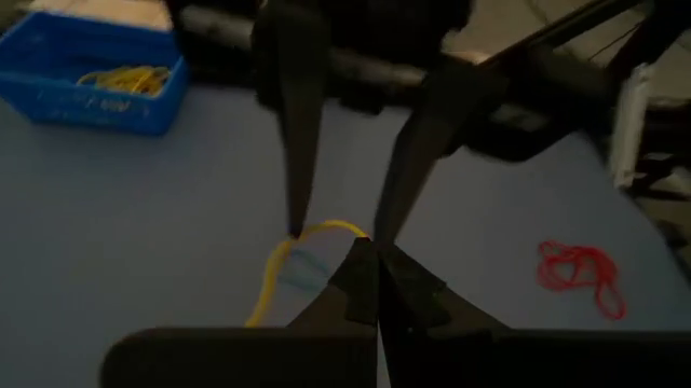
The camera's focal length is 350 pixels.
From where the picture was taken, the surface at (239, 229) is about 30 cm away.
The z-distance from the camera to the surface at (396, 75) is 15 cm.
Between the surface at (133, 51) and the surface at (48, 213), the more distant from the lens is the surface at (133, 51).
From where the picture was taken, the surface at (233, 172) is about 33 cm away.
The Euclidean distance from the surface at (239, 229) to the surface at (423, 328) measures 26 cm.
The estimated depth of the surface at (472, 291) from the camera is 30 cm.
